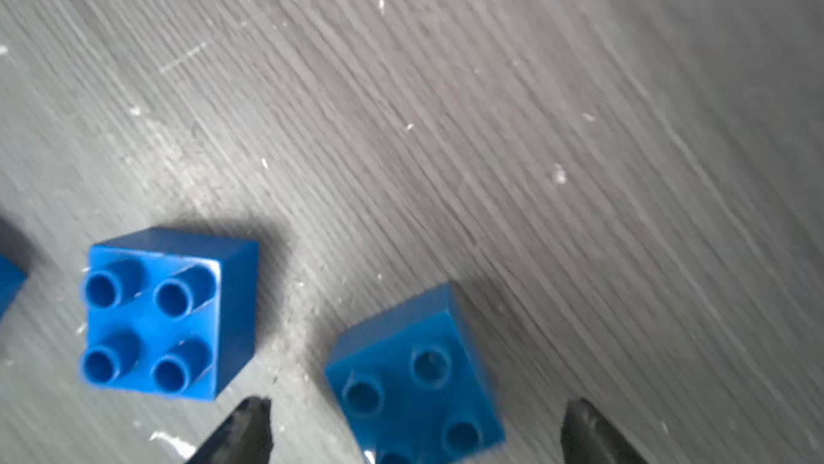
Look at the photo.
fingertips—the tilted small brick distance in m? Reply in plain English.
Answer:
0.012 m, roughly.
